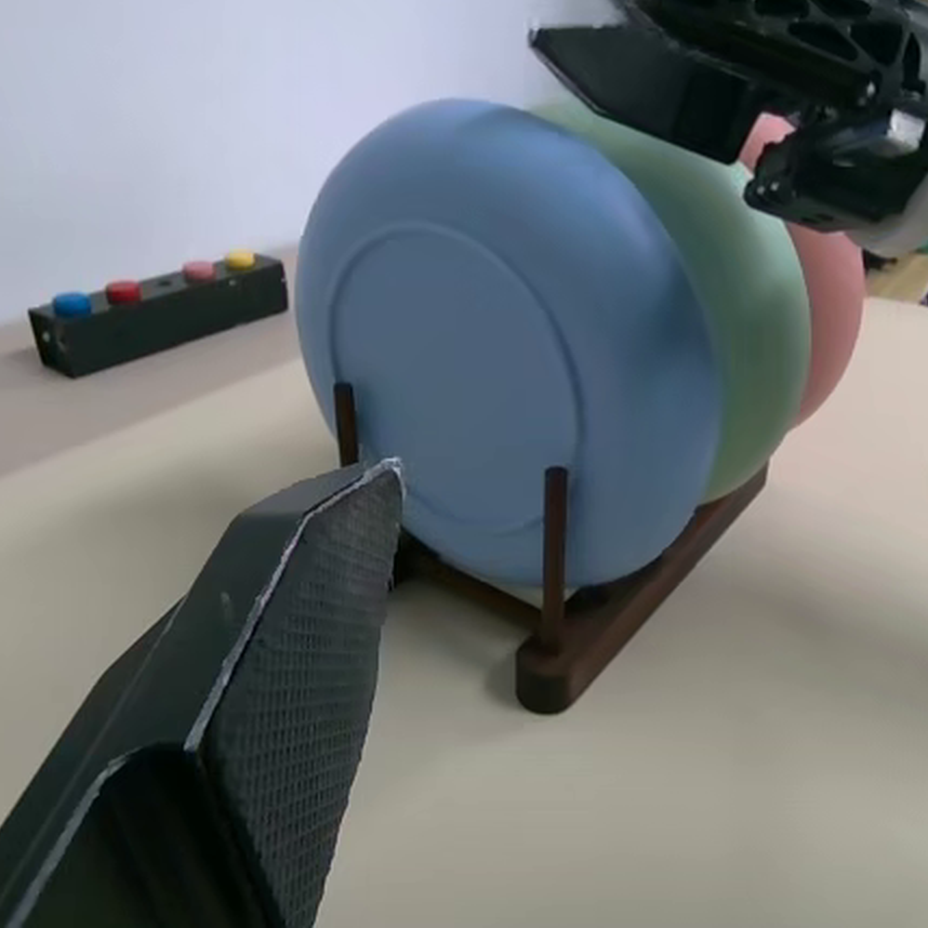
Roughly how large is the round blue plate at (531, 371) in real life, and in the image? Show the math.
Actual size ~ 17.5 cm
Edges: (364, 138), (660, 551)
Size in the image = sqrt((660 - 364)**2 + (551 - 138)**2) = 508 px
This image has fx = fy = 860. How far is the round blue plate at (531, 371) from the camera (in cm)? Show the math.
Depth = focal length * actual size / size in the image = 860 * 17.5 / 508 = 29.6 cm
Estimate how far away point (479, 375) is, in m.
0.289
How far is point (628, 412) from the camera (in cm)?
26.5
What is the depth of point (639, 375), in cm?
25.9
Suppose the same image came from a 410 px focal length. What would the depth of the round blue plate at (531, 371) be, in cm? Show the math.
Depth = focal length * actual size / size in the image = 410 * 17.5 / 508 = 14.1 cm
